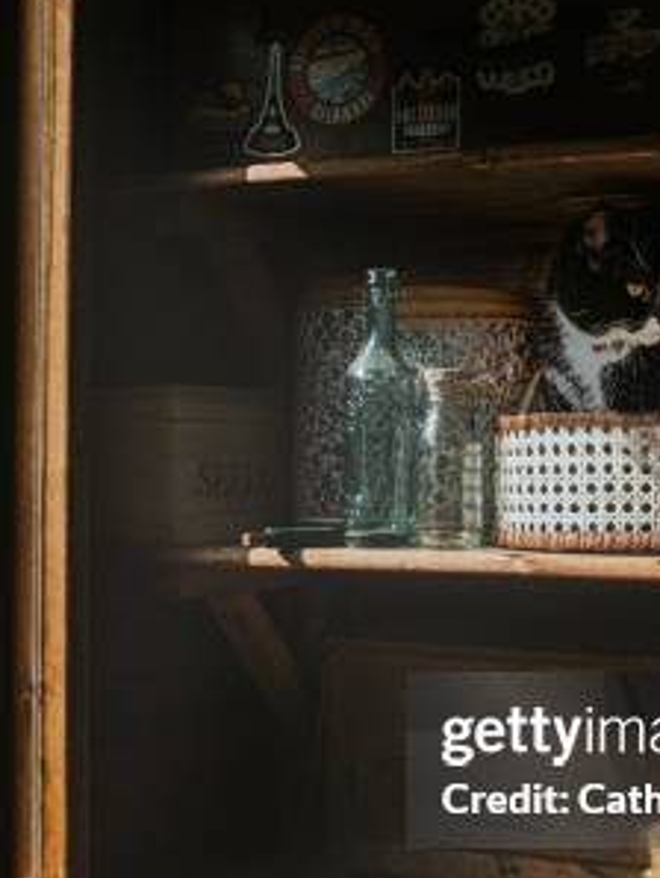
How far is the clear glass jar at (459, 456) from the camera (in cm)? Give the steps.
Edge pixels: (458, 368), (451, 548)
Physical span ≈ 20.3 cm
Apparent span = √((458 − 451)² + (548 − 368)²) = 180 px
Focal length ≈ 1830 px
Distance from the camera = focal length × physical span ÷ apparent span = 1830 × 20.3 ÷ 180 = 206.4 cm
